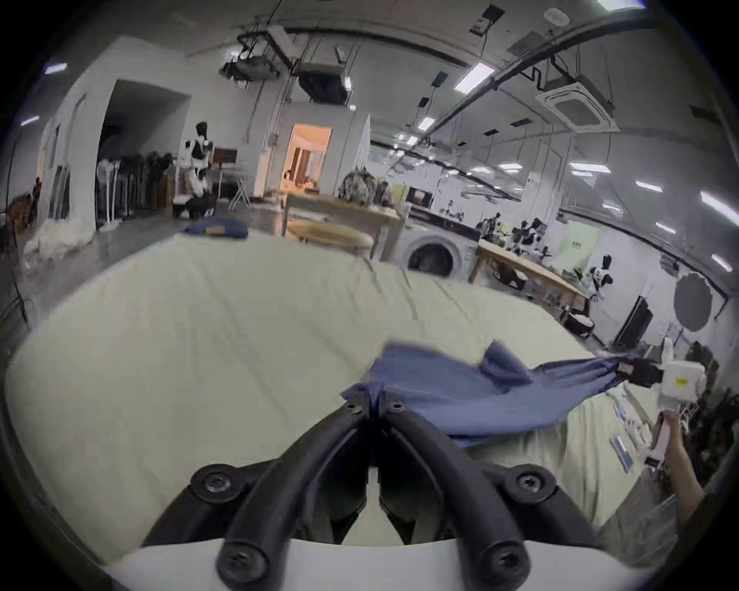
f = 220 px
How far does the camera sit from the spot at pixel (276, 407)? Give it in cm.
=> 23
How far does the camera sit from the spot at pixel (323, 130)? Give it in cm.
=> 492
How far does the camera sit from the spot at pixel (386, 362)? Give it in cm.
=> 36
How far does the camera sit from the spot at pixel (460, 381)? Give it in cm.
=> 36
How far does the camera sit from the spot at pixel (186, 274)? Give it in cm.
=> 39
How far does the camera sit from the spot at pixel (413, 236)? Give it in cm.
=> 144
